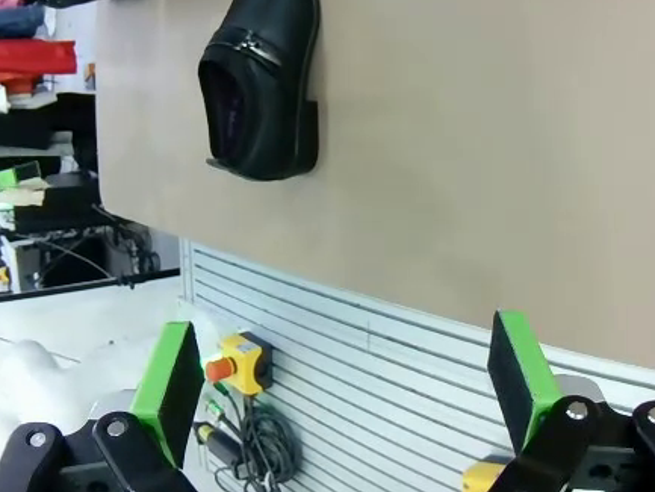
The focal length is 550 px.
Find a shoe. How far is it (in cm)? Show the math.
Position in the image: (253, 68)
Endpoints: (206, 48), (312, 49)
Apparent span = sqrt((312 - 206)^2 + (49 - 48)^2) = 106 px
Actual span: about 10.2 cm
Distance from the camera = focal length * actual span / apparent span = 550 * 10.2 / 106 = 52.9 cm
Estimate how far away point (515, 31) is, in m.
0.375
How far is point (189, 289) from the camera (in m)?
1.062
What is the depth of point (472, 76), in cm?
40.5
